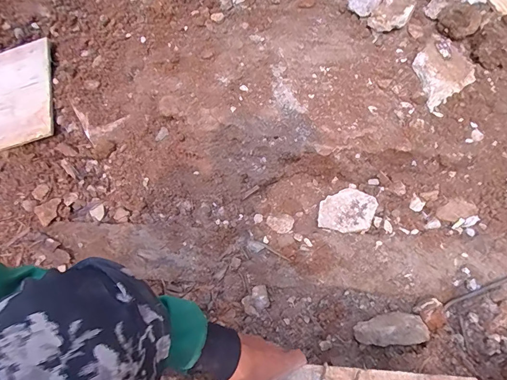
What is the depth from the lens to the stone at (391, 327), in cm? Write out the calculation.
Edges: (353, 331), (427, 327)
Physical span across the line of sight ≈ 13.8 cm
Span in pixels = √((427 − 353)² + (331 − 327)²) = 74 px
Focal length ≈ 350 px
Depth = focal length × physical span ÷ span in pixels = 350 × 13.8 ÷ 74 = 65.3 cm
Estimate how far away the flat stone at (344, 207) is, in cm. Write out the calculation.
Edges: (318, 207), (377, 207)
Physical span across the line of sight ≈ 13.3 cm
Span in pixels = 377 − 318 = 59 px
Depth = focal length × physical span ÷ span in pixels = 350 × 13.3 ÷ 59 = 78.9 cm
